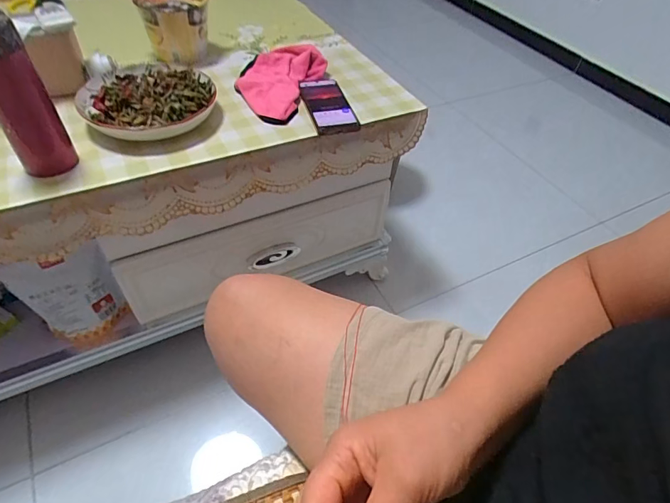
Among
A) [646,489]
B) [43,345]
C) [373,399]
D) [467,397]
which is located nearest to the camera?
[646,489]

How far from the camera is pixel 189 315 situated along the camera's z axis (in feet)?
2.99

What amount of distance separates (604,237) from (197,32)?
4.399ft

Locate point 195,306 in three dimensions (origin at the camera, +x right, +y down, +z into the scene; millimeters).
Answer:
(-291, 116, 902)

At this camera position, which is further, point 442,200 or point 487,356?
point 442,200

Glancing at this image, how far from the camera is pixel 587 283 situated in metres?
0.35

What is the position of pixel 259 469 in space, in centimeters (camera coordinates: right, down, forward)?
(-8.1, 23.7, 46.8)

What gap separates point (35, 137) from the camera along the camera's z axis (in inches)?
22.43

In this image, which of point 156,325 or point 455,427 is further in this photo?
point 156,325

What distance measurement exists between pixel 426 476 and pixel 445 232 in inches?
52.60

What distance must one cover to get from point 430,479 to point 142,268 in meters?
0.67

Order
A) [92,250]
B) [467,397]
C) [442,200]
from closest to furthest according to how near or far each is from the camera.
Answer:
1. [467,397]
2. [92,250]
3. [442,200]

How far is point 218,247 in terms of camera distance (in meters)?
0.82

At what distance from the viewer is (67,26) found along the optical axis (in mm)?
682

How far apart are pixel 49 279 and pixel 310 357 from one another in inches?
20.97

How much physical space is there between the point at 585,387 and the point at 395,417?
0.380ft

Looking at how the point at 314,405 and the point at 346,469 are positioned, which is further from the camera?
the point at 314,405

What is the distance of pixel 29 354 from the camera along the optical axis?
82.9 cm

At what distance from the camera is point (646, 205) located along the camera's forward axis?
1.50m

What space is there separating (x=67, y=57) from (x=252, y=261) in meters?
0.47

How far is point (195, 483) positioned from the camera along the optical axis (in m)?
0.82

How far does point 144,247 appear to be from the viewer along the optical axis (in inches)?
29.28

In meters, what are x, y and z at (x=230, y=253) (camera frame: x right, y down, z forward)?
(-0.207, 0.004, 0.848)
